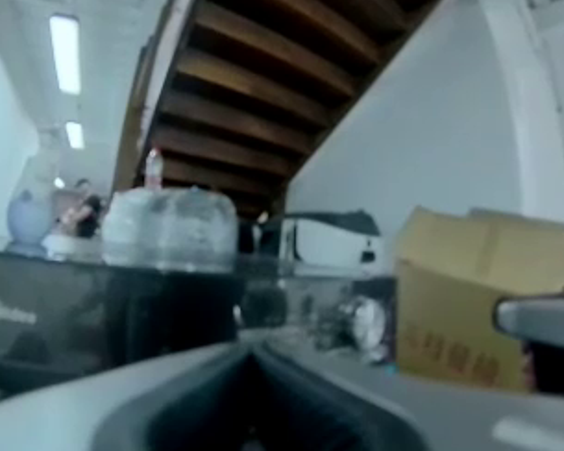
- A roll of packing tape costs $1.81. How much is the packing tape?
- $1.81
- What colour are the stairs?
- The stairs are brown.
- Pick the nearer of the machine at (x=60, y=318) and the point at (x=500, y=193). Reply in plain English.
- Comparing the machine at (x=60, y=318) with the point at (x=500, y=193), the nearer to the camera is the machine at (x=60, y=318).
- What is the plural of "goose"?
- Geese
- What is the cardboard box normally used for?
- It is normally used for storing or shipping things.
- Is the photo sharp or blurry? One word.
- Blurry
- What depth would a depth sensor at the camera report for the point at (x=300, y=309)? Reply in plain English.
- The camera depth at the point at (x=300, y=309) is 0.30 meters.
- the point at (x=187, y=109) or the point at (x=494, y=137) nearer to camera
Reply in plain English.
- Looking at the point at (x=187, y=109) and the point at (x=494, y=137), the camera sits closer to the point at (x=494, y=137).
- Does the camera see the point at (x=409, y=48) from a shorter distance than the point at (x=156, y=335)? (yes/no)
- no
